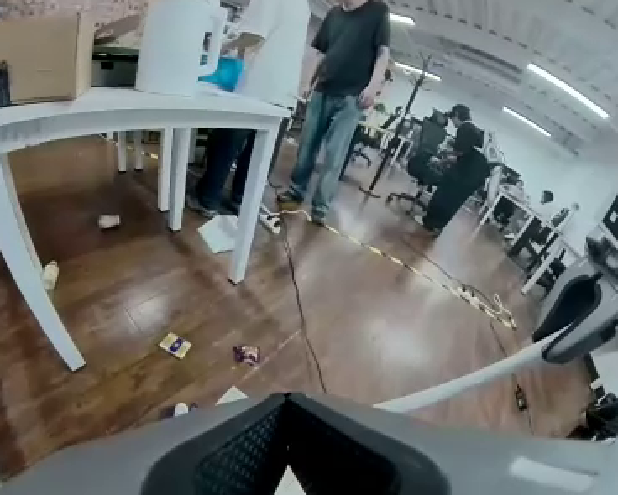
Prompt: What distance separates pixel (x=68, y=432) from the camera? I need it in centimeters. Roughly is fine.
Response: About 41 cm from the camera.

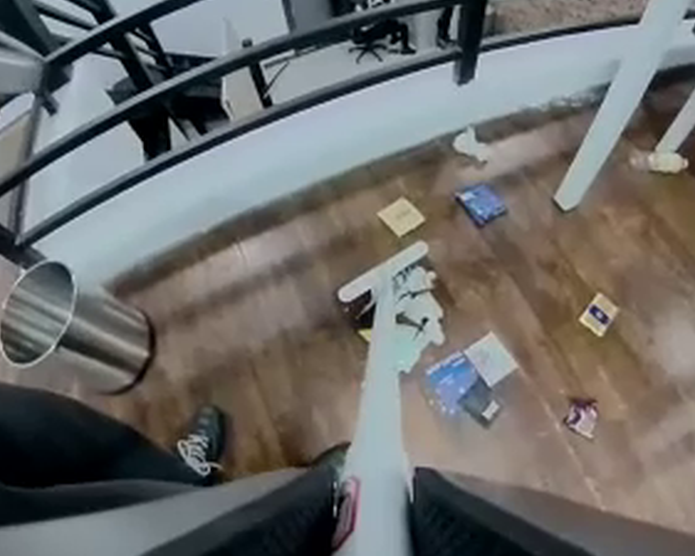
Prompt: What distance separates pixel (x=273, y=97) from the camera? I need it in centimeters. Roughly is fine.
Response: About 509 cm from the camera.

